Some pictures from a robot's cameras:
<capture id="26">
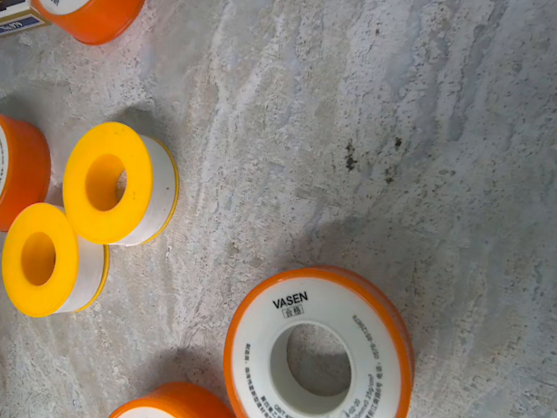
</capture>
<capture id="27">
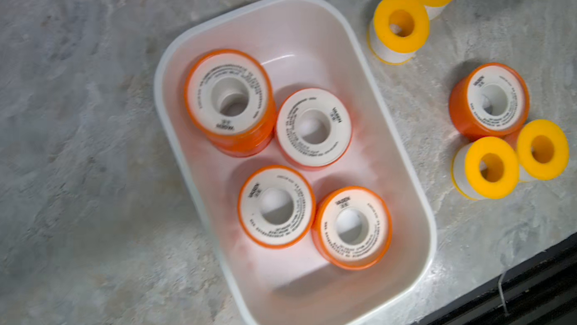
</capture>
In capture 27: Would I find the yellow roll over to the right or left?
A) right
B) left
A) right

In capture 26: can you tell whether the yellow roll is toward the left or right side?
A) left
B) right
A) left

